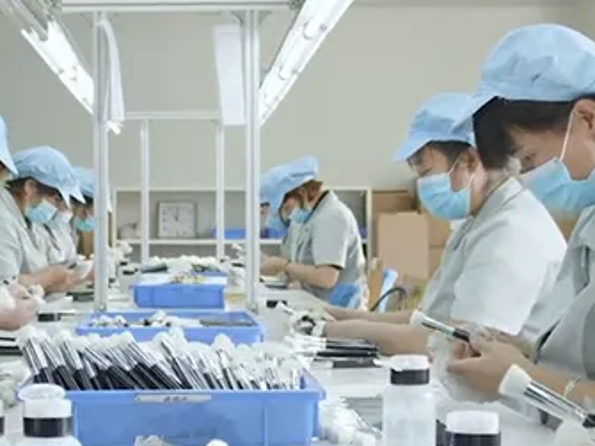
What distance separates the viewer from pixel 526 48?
2272 millimetres

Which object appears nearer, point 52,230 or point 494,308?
point 494,308

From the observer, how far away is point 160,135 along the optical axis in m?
9.85

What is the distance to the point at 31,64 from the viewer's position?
31.9 feet

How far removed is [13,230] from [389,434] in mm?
4461

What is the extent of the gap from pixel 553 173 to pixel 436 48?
778 cm

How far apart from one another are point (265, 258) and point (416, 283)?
2.64 meters

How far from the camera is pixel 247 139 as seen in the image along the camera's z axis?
3.38 m

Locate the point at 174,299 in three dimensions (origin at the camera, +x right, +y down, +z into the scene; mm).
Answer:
(-455, 283, 3939)

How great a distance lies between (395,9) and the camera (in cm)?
991

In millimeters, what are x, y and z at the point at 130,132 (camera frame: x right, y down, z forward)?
(-1569, -849, 9988)

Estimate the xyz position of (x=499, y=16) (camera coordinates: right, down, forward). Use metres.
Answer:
(1.82, -1.86, 9.92)

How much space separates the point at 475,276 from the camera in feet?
10.7

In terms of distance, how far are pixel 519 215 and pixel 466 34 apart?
6.83m

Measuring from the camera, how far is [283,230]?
8.81 metres

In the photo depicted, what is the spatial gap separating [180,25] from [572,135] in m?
8.05

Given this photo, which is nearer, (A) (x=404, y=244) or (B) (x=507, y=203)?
(B) (x=507, y=203)

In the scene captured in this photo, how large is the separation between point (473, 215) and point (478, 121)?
3.80ft

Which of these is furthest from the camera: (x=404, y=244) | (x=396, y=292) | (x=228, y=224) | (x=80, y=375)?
(x=228, y=224)

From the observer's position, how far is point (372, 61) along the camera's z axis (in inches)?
390

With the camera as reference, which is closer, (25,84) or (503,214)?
(503,214)

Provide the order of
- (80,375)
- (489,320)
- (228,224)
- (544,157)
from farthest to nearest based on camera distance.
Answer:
(228,224) > (489,320) > (544,157) > (80,375)

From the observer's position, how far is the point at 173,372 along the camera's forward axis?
176 cm
